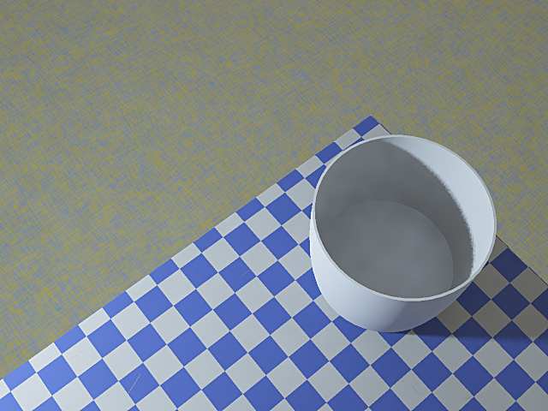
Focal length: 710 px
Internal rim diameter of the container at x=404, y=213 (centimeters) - 13 centimetres
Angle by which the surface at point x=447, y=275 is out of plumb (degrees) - 90 deg
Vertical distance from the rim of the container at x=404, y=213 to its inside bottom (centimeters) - 9 centimetres
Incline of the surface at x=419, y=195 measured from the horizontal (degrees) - 83 deg
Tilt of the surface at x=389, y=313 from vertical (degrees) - 2 deg
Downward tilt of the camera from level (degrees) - 64 deg
